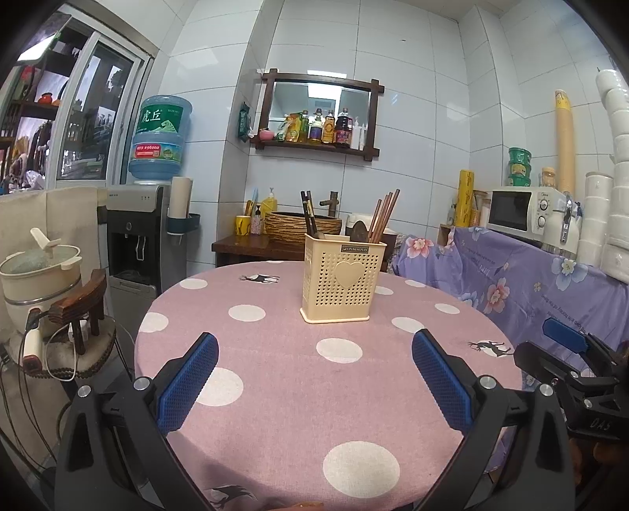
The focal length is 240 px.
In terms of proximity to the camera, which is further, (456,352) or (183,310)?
(183,310)

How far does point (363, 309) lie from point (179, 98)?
3.558 ft

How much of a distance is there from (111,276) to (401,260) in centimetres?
133.1

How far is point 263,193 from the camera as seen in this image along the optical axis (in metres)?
1.410

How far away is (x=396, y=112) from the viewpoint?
4.184 feet

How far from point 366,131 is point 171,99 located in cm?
109.6

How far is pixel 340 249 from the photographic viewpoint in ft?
1.325

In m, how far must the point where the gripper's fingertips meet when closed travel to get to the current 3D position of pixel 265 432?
0.152

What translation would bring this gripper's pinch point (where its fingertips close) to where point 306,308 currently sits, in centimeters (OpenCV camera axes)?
(-1.7, 4.9, 31.6)

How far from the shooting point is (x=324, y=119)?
1.240m

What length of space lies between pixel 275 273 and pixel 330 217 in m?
0.697

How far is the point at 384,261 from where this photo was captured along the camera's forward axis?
104.9cm

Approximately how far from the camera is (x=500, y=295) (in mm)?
763

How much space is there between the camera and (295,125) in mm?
1233

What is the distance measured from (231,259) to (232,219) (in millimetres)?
302

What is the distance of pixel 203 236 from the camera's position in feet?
3.509

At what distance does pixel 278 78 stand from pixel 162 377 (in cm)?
166.3

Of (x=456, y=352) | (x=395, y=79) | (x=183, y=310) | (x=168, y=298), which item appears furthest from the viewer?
(x=395, y=79)

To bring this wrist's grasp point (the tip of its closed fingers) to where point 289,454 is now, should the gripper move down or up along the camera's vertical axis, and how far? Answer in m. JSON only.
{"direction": "down", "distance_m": 0.139}

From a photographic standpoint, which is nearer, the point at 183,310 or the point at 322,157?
the point at 183,310

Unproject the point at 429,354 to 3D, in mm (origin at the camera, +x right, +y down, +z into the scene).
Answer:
(49, 39, 90)

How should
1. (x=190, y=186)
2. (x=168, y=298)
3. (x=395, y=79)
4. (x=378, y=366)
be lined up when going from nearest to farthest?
(x=378, y=366) < (x=168, y=298) < (x=190, y=186) < (x=395, y=79)

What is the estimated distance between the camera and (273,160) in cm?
136.2

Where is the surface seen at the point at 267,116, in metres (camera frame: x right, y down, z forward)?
(-0.293, -0.906, 1.271)

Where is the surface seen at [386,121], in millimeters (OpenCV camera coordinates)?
(453, -904, 1296)

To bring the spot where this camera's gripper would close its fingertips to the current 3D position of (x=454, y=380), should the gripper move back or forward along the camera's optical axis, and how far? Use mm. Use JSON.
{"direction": "back", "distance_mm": 62}

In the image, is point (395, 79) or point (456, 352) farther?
point (395, 79)
